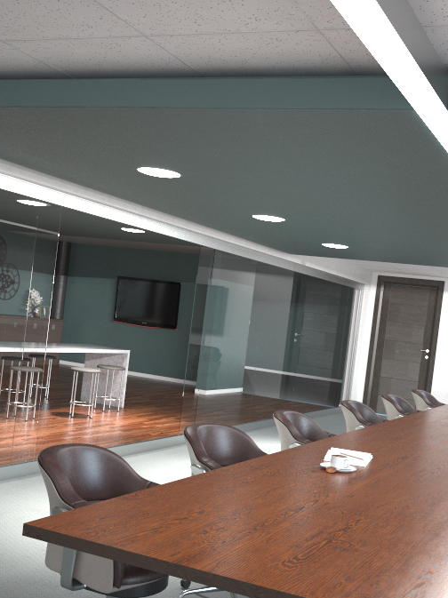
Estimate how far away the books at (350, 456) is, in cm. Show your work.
Endpoints: (325, 454), (370, 461)
True size ≈ 19.5 cm
Size in the image = √((370 - 325)² + (461 - 454)²) = 46 px
Focal length ≈ 790 px
Depth = focal length · true size / size in the image = 790 · 19.5 / 46 = 334.9 cm
